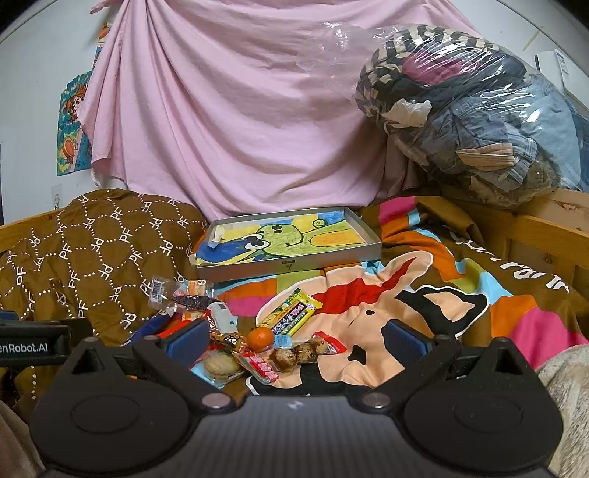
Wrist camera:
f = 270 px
Would you say the colourful cartoon bedspread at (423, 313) or the pink sheet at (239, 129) is farther from the camera?
Answer:
The pink sheet
Before I do anything, I need to know how wide the small orange is. Report lengths in cm.
Answer:
3.9 cm
Distance between the pink sheet and the small orange at (260, 337) please
Report lengths in cm.
Answer:
56.3 cm
Give me the range from the camera to the shallow grey box lid. Report lengths in cm.
Answer:
49.1 cm
For this photo, is the yellow snack bar or the round biscuit closer to the camera?
Answer:
The round biscuit
